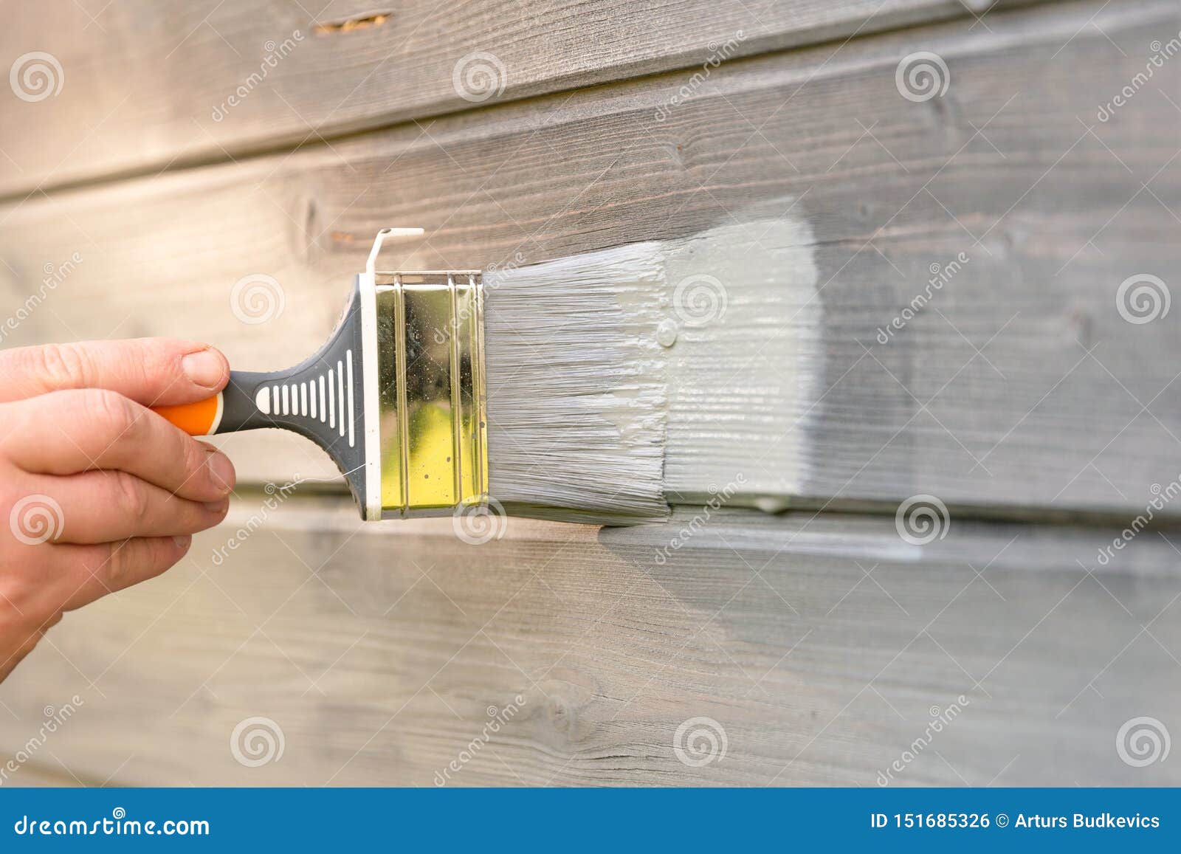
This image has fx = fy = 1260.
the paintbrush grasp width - 2.6 in
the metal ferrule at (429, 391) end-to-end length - 2.7 in
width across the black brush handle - 2.2 in
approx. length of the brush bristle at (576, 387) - 3.0 in
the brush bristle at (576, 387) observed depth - 14.1 in
